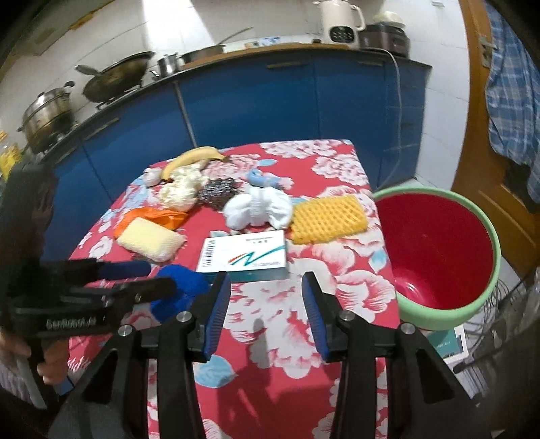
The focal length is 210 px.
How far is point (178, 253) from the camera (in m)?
0.248
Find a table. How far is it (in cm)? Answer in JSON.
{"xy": [270, 341], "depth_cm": 15.3}
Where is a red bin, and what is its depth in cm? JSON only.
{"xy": [438, 250], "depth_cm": 30.4}
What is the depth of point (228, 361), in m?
0.143
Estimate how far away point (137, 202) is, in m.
0.385
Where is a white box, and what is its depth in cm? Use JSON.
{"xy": [244, 258], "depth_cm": 19.9}
